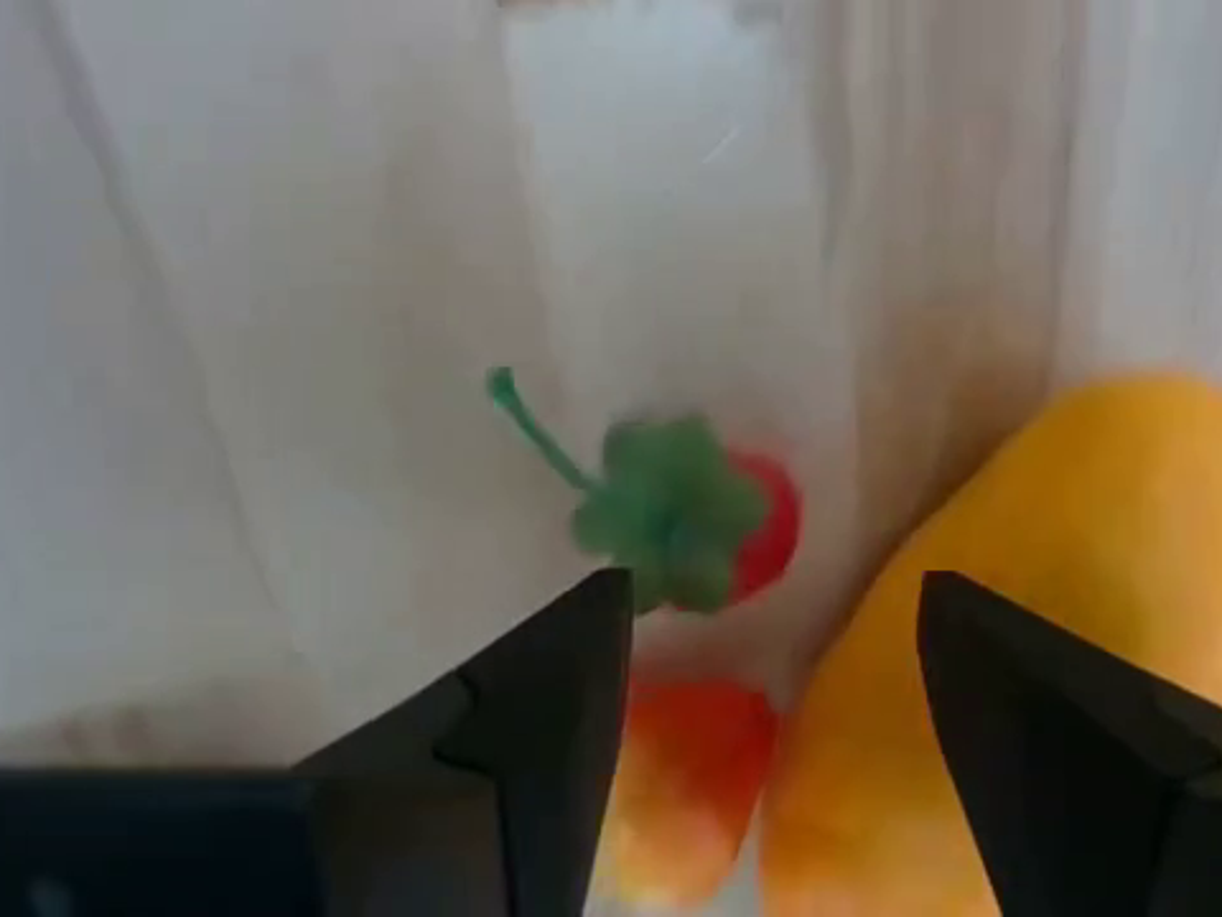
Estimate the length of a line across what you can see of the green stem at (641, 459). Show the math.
Actual size ≈ 2.3 cm
Edge pixels: (574, 515), (698, 414)
Size in pixels = √((698 - 574)² + (515 - 414)²) = 160 px
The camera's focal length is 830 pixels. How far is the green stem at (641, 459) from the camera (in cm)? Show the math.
Distance = focal length × actual size / size in pixels = 830 × 2.3 / 160 = 11.9 cm
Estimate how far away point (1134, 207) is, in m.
0.13
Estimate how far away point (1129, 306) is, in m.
0.13
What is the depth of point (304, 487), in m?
0.11
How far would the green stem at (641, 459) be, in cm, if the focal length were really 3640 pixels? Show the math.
Distance = focal length × actual size / size in pixels = 3640 × 2.3 / 160 = 52.3 cm
